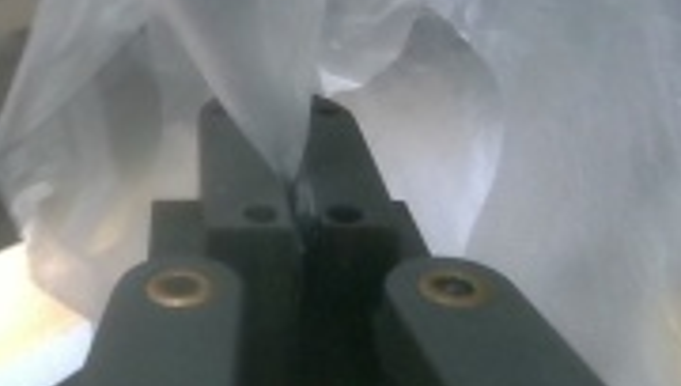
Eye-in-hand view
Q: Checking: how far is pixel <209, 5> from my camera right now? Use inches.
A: 4.4
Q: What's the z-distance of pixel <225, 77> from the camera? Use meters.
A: 0.108
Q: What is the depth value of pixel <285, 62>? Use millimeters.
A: 108
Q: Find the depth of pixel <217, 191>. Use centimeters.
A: 8.9
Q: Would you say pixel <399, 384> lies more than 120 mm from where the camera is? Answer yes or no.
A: no
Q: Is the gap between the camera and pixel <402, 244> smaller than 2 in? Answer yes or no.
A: no
